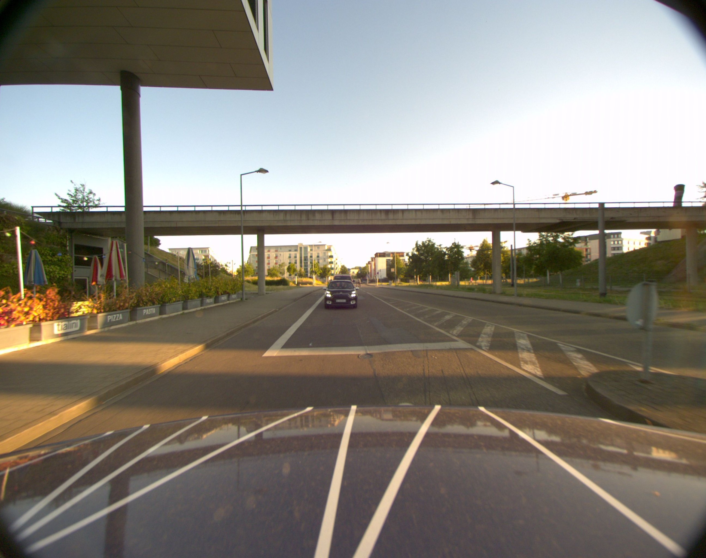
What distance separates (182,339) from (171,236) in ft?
68.2

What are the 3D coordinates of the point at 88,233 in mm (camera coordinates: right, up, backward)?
(-21424, 3909, -19980)

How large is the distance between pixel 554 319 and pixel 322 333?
30.0 ft

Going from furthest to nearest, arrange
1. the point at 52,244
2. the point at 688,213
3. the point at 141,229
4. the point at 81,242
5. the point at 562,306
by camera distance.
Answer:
the point at 688,213, the point at 81,242, the point at 52,244, the point at 562,306, the point at 141,229

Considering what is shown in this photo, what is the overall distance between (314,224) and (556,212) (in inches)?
787

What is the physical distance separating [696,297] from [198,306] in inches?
1212

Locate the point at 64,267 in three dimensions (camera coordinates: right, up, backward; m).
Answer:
(-21.38, 1.05, -18.31)

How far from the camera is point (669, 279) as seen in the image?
28.3 m

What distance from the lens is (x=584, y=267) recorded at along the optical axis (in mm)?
38989

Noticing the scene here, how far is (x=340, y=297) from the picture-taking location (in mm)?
12259

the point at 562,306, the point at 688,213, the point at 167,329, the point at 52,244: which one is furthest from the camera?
the point at 688,213

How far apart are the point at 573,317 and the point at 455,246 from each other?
72.4ft

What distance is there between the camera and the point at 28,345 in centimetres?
544

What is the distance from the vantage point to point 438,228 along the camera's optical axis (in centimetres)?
2148

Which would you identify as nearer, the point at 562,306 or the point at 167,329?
the point at 167,329

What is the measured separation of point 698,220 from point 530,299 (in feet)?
63.1

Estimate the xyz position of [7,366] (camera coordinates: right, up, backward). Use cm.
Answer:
(-656, -159, -469)

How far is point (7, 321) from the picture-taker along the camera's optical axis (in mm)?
5098

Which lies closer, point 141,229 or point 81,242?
point 141,229

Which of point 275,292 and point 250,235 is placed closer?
point 250,235

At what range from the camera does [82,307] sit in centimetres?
664

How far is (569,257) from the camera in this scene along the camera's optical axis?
30.8 meters

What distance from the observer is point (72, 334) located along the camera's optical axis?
6111 millimetres
